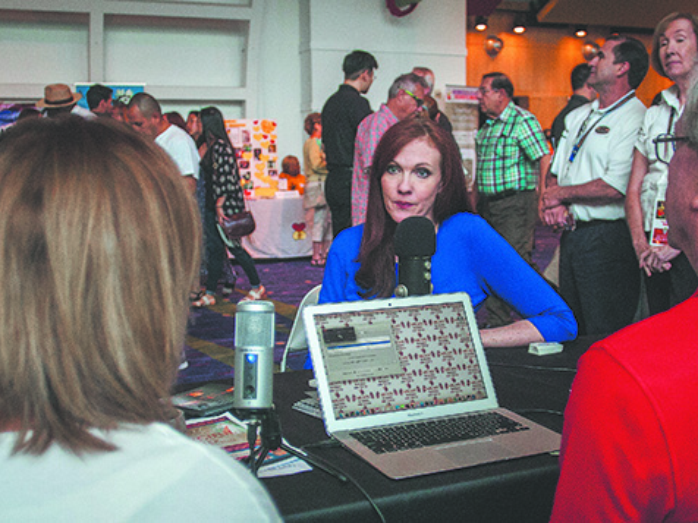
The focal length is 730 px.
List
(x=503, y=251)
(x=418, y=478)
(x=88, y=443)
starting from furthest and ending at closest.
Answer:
(x=503, y=251) > (x=418, y=478) > (x=88, y=443)

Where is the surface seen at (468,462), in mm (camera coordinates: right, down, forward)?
(203, 342, 1238)

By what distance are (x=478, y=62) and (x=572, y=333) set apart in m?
12.9

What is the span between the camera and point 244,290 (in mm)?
6715

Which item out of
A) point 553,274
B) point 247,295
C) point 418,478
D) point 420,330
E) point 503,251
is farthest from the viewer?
point 247,295

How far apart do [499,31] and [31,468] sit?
1487 cm

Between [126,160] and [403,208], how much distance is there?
1.62m

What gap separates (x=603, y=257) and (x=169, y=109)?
8419 millimetres

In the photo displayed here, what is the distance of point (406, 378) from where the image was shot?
1.47 metres

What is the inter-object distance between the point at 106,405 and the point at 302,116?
9956 millimetres

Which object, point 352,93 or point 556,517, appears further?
point 352,93

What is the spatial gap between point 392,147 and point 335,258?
0.40m

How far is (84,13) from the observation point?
9642 mm

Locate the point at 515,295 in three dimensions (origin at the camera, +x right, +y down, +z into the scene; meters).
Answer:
(0.50, 0.10, 2.20)

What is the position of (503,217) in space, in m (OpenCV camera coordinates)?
(1.08, -0.31, 5.05)

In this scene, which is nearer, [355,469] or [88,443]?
[88,443]

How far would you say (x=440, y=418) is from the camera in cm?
145

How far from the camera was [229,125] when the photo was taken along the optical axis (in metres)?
9.51

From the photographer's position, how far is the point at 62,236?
675mm

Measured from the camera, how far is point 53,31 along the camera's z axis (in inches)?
390

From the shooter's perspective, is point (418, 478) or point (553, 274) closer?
point (418, 478)

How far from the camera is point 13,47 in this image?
981cm

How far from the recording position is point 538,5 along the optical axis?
13.9m
